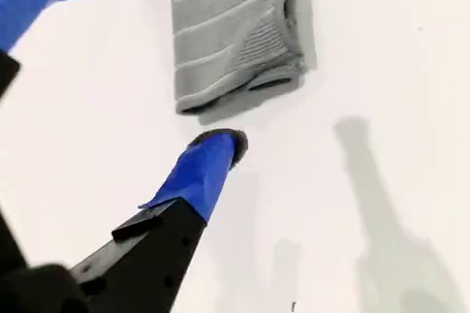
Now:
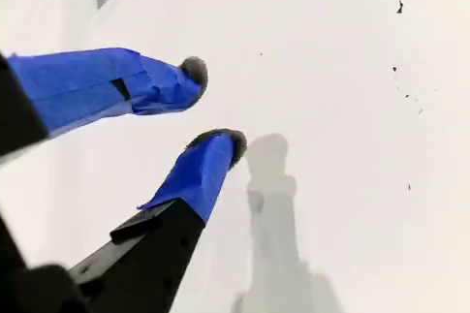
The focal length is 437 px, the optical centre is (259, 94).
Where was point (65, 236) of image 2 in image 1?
[236, 196]
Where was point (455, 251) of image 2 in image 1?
out of view
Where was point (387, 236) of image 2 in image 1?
out of view
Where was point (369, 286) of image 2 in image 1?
out of view
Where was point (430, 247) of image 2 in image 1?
out of view
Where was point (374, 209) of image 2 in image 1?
out of view
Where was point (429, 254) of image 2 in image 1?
out of view
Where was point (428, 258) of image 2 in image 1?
out of view
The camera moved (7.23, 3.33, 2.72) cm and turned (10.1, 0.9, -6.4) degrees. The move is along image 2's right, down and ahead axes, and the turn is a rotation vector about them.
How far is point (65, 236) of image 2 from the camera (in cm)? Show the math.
Match in image 1: (236, 196)
Lens distortion: small
Corrected for the turn = (236, 196) rotated by (-10.1, -0.9, 6.4) degrees = (211, 278)
Shift in x = 211 - 65 = 146 px
Pixels from centre = 211 - 259 = -48 px
Depth = (focal length · move right - pixels from centre · move ahead) / shift = (437 · 7.23 - (-48) · 2.72) / 146 = (3159.51 - (-130.56)) / 146 = 3290.07 / 146 = 22.5 cm
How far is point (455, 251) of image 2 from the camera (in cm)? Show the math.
Match in image 1: out of view, so can't triangulate
Depth by eye ≈ 10.6 cm
